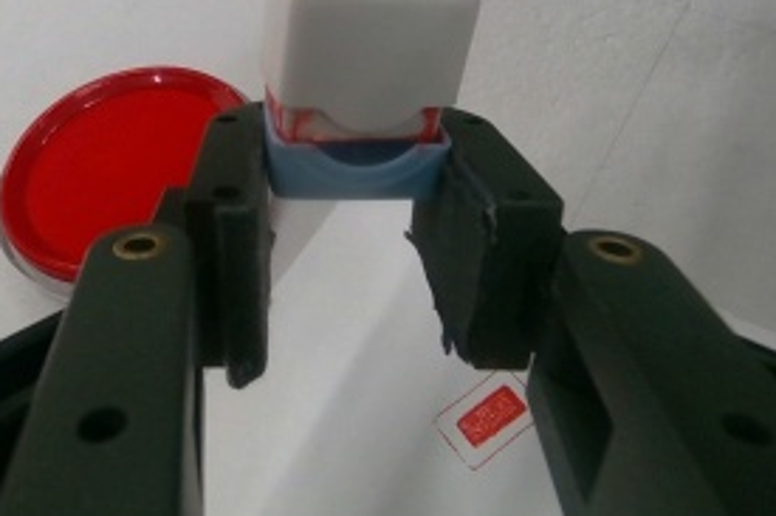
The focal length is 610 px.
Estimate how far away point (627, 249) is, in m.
0.08
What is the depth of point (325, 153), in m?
0.09
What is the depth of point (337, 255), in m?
0.16
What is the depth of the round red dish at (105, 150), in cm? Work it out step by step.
True size ≈ 7.4 cm
Edge pixels: (14, 250), (193, 71)
Apparent size = √((193 − 14)² + (250 − 71)²) = 253 px
Distance = focal length × true size ÷ apparent size = 610 × 7.4 ÷ 253 = 17.8 cm
